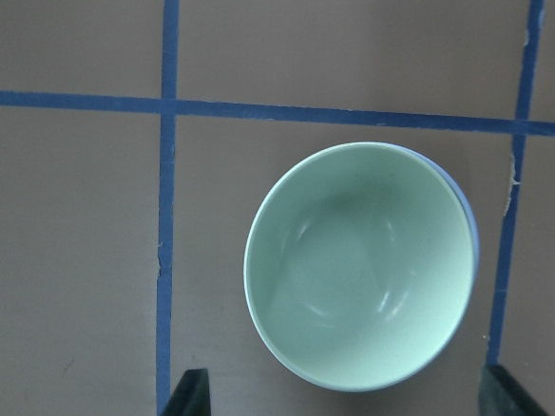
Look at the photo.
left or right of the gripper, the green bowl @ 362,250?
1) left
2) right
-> 2
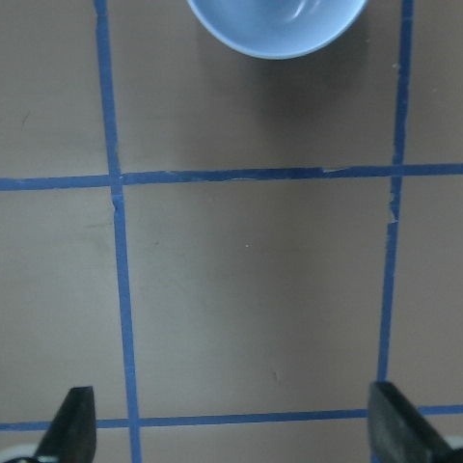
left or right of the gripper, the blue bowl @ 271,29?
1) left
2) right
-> 2
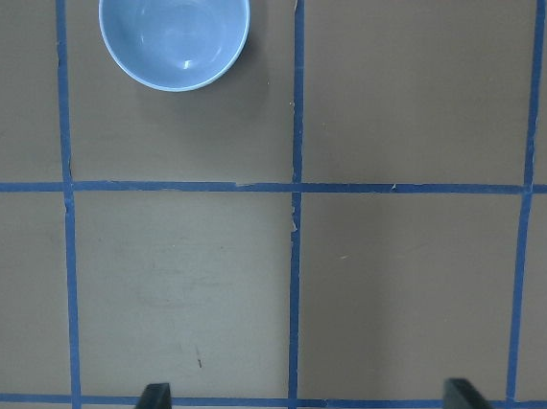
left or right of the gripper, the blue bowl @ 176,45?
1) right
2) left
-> 2
